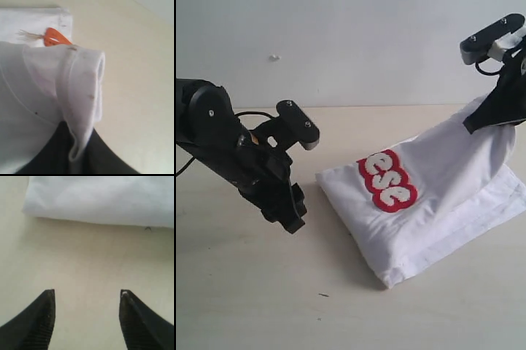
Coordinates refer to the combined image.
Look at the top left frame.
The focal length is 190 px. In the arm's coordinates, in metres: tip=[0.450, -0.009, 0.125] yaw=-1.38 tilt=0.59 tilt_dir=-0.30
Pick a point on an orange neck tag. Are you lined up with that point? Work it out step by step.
Orange neck tag: pixel (55, 36)
Going straight down, the gripper lands at: (40, 122)
Offset right in the picture ≈ 0.016 m
Offset up in the picture ≈ 0.128 m
Picture right, in the arm's axes = (cos(yaw), sin(yaw)) = (cos(-1.38), sin(-1.38)) = (0.190, -0.982)
Picture up, in the arm's axes = (-sin(yaw), cos(yaw)) = (0.982, 0.190)
Move = offset right · picture right + offset up · picture up = 0.016 · (0.190, -0.982) + 0.128 · (0.982, 0.190) = (0.129, 0.009) m
Goal = tip + move = (0.450, -0.009) + (0.129, 0.009) = (0.579, 0.000) m
Distance to move = √(0.129² + 0.009²) = 0.129 m
Lined up (within 0.02 m)? 0.129 ≥ 0.02, so no
